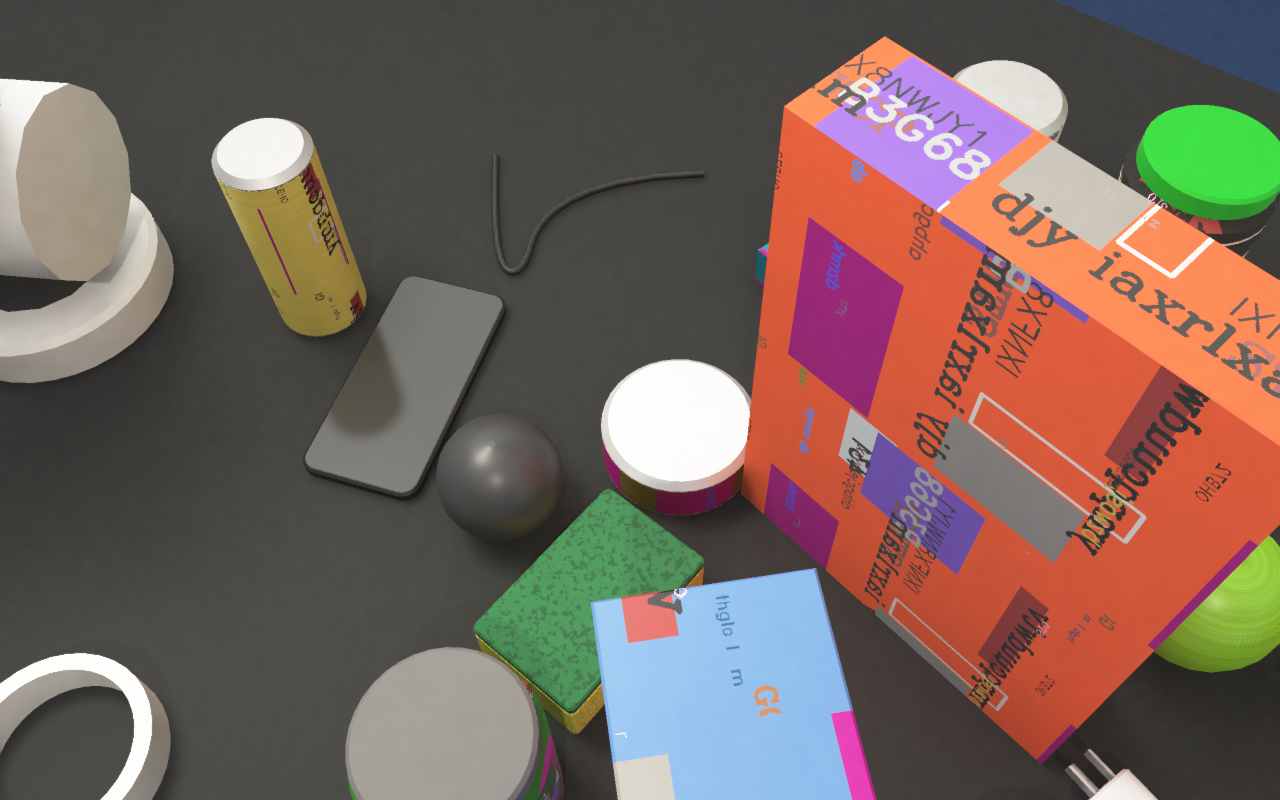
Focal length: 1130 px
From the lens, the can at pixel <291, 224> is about 60.3 centimetres away.
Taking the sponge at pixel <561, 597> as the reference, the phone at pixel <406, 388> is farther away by 10.6 centimetres.
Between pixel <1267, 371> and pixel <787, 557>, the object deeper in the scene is pixel <787, 557>.
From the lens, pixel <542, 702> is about 54.8 centimetres away.
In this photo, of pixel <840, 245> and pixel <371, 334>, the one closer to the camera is pixel <840, 245>.
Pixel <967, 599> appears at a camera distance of 49.7 centimetres.
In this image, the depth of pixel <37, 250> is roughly 58.9 centimetres.
